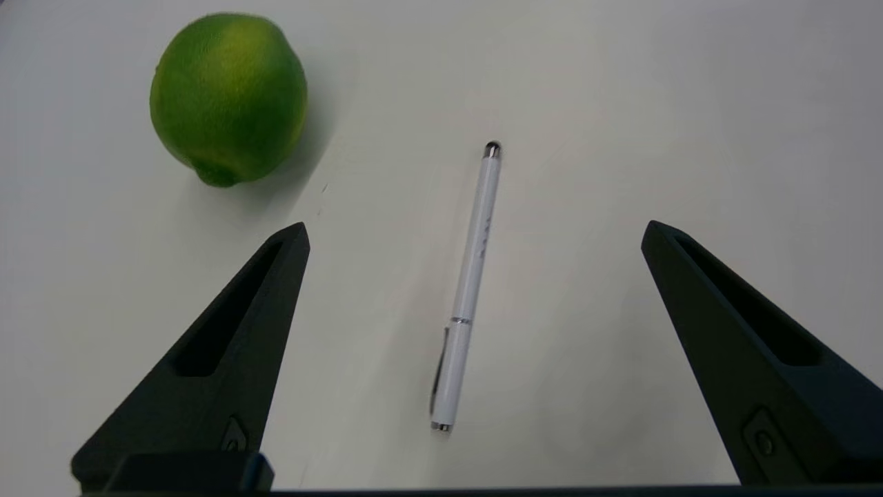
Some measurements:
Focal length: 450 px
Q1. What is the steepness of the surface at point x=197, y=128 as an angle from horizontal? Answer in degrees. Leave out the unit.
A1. 41

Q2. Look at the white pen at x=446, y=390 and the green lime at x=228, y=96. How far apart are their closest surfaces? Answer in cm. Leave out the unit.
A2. 8.8

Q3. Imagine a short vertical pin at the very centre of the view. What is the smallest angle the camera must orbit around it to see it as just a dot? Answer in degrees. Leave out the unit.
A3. 19

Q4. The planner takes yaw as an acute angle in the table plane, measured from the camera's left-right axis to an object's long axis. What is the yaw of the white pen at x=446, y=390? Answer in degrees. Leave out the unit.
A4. 78

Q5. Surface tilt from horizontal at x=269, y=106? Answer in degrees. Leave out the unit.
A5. 68

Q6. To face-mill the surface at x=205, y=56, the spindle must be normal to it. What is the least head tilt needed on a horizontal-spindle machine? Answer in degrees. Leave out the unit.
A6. 81

